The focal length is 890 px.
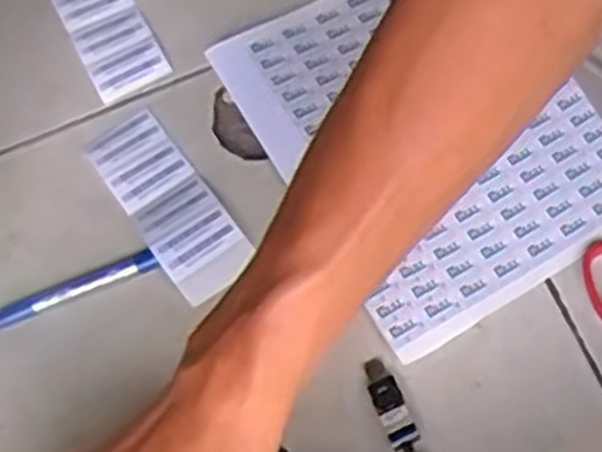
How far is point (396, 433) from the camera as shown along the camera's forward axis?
19.73 inches

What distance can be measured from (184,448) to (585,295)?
11.19 inches

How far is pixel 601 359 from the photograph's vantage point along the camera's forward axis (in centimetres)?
50.0

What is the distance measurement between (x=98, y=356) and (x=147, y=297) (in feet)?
0.150

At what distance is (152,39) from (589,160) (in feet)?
1.024

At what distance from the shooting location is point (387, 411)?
19.92 inches

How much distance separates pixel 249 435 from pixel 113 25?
0.406 meters

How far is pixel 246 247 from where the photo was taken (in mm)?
572

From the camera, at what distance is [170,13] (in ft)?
2.183

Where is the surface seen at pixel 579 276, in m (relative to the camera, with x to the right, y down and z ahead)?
(0.170, 0.030, 0.522)

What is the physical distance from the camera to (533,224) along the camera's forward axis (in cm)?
54.4

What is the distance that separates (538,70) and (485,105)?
0.026 m

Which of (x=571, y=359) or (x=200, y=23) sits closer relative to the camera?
(x=571, y=359)

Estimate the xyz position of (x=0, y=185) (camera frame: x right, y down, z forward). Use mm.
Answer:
(-187, -25, 630)

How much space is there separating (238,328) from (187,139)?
11.66 inches

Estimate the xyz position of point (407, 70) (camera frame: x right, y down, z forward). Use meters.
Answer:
(0.040, -0.058, 0.333)

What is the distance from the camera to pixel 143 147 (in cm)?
62.3

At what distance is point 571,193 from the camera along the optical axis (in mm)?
545

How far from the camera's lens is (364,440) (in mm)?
514
